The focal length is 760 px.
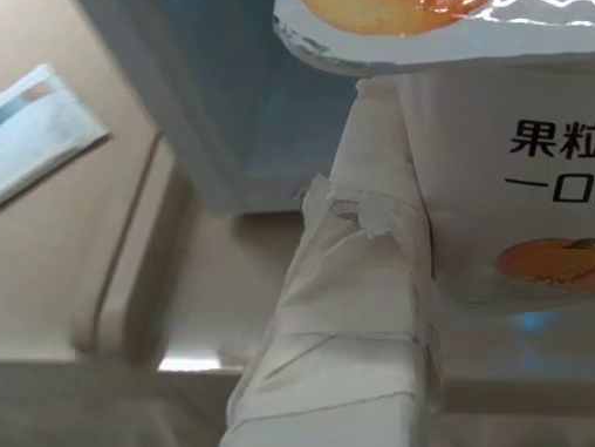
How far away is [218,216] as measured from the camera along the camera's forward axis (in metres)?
0.490

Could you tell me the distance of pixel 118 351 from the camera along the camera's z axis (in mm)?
441

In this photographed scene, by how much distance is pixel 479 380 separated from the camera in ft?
1.300

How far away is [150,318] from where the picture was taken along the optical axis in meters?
0.463

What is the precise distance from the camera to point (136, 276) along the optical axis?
45.3 cm

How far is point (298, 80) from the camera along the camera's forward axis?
46.0 cm

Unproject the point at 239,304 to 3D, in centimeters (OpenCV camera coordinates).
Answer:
(-3.1, 4.5, 45.4)

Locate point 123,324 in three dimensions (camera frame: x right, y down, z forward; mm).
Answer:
(-91, 53, 441)

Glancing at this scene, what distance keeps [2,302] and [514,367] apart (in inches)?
11.96

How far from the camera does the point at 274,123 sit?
44.7 centimetres

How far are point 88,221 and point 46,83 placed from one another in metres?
0.131

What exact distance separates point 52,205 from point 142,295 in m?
0.113

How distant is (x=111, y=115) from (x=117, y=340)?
18.5 centimetres

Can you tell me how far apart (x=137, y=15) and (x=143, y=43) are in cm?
1.5

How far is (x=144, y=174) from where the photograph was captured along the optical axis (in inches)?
19.27

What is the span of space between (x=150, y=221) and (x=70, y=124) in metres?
0.128

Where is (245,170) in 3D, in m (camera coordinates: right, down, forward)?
(-0.027, -0.030, 0.436)

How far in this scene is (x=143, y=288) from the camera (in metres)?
0.456
